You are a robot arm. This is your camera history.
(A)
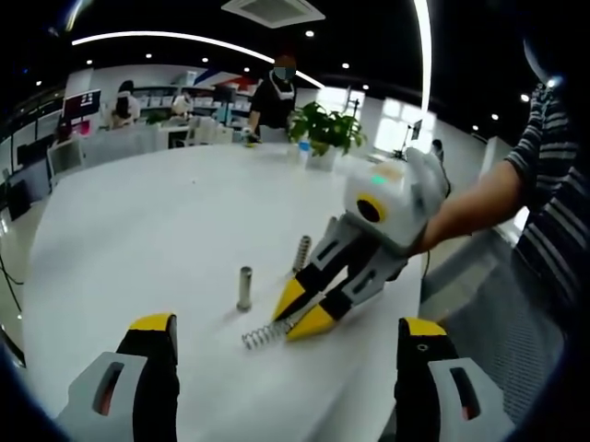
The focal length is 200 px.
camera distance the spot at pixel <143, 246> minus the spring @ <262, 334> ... 2.5in
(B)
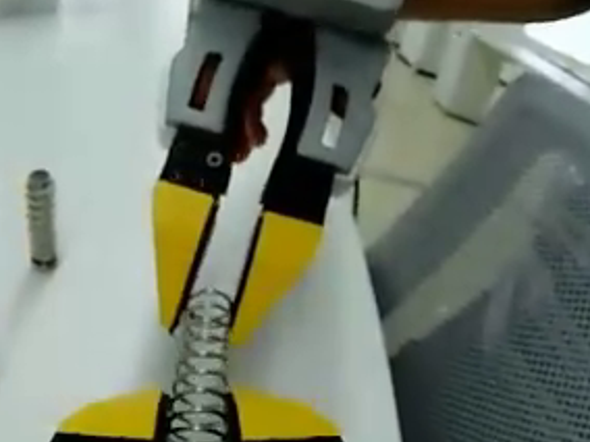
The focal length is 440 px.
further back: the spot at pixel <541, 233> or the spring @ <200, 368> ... the spot at pixel <541, 233>
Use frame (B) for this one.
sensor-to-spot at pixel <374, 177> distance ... 86.6in
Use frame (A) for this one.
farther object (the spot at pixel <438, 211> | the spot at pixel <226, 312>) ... the spot at pixel <226, 312>
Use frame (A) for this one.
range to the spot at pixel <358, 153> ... 173.2in
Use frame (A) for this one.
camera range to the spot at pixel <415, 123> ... 93.1in
